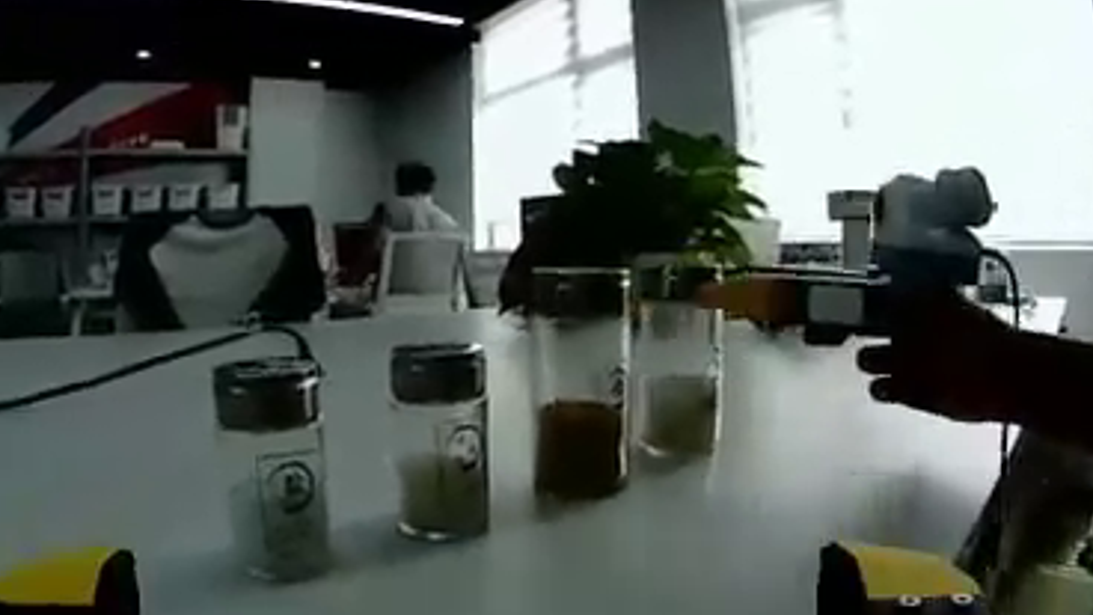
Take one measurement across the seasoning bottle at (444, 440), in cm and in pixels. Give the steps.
True span ≈ 4.0 cm
Endpoints: (397, 442), (487, 440)
Apparent span = √((487 − 397)² + (442 − 440)²) = 90 px
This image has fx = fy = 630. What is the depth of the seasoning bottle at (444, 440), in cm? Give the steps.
Distance = focal length × true span ÷ apparent span = 630 × 4.0 ÷ 90 = 28.0 cm
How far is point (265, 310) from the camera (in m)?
1.236
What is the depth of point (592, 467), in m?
0.317
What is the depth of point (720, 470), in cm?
34.3
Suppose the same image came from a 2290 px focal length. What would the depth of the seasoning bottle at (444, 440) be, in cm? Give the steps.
Distance = focal length × true span ÷ apparent span = 2290 × 4.0 ÷ 90 = 101.8 cm
